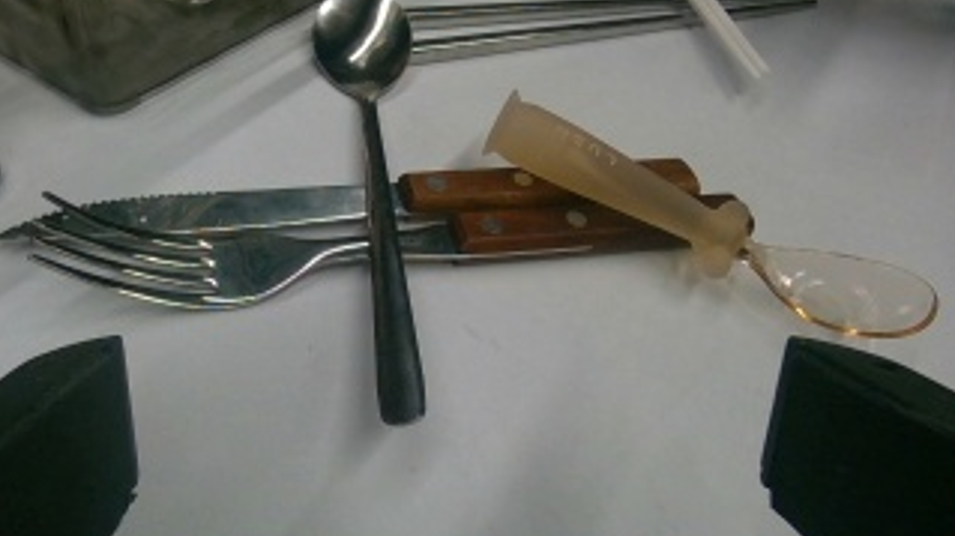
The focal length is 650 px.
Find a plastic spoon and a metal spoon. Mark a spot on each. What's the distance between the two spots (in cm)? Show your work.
Plastic spoon: at (714, 232), depth ≈ 18.3 cm
Metal spoon: at (381, 193), depth ≈ 18.6 cm
Gap across the image ≈ 9.5 cm
Depth gap = 18.6 − 18.3 = 0.3 cm
Total distance = √(gap across the image² + depth gap²) = √(9.5² + 0.3²) = 9.5 cm
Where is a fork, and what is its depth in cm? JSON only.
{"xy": [205, 262], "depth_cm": 16.8}
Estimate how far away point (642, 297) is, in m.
0.19
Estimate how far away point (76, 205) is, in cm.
18.1
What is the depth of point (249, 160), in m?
0.20
